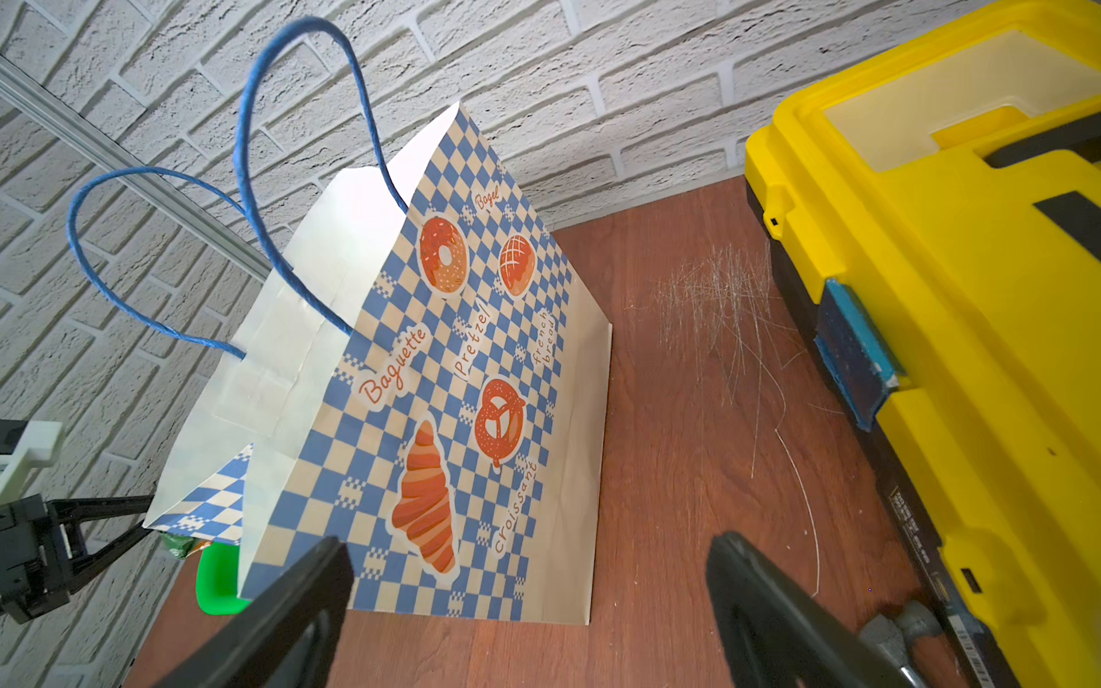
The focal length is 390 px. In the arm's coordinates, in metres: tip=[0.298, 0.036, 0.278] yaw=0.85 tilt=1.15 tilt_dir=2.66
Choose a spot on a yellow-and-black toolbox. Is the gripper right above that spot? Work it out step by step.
Yellow-and-black toolbox: pixel (954, 268)
Where the gripper would land: (705, 616)
Error right in the picture ≈ 0.153 m
Error up in the picture ≈ 0.108 m
Picture right, in the arm's axes = (cos(yaw), sin(yaw)) = (cos(0.85), sin(0.85)) = (0.660, 0.751)
Picture up, in the arm's axes = (-sin(yaw), cos(yaw)) = (-0.751, 0.660)
Move = error right × picture right + error up × picture up = 0.153 × (0.660, 0.751) + 0.108 × (-0.751, 0.660) = (0.020, 0.186) m
New position = tip + move = (0.298, 0.036) + (0.020, 0.186) = (0.318, 0.222) m
Distance to move = √(0.020² + 0.186²) = 0.187 m
Lined up (within 0.02 m)? 0.187 ≥ 0.02, so no
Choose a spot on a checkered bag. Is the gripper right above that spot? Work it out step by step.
Checkered bag: pixel (417, 386)
Where the gripper would land: (705, 616)
Error right in the picture ≈ -0.093 m
Error up in the picture ≈ 0.088 m
Picture right, in the arm's axes = (cos(yaw), sin(yaw)) = (cos(0.85), sin(0.85)) = (0.660, 0.751)
Picture up, in the arm's axes = (-sin(yaw), cos(yaw)) = (-0.751, 0.660)
Move = error right × picture right + error up × picture up = -0.093 × (0.660, 0.751) + 0.088 × (-0.751, 0.660) = (-0.127, -0.012) m
New position = tip + move = (0.298, 0.036) + (-0.127, -0.012) = (0.171, 0.024) m
Distance to move = √((-0.127)² + (-0.012)²) = 0.128 m
Lined up (within 0.02 m)? 0.128 ≥ 0.02, so no
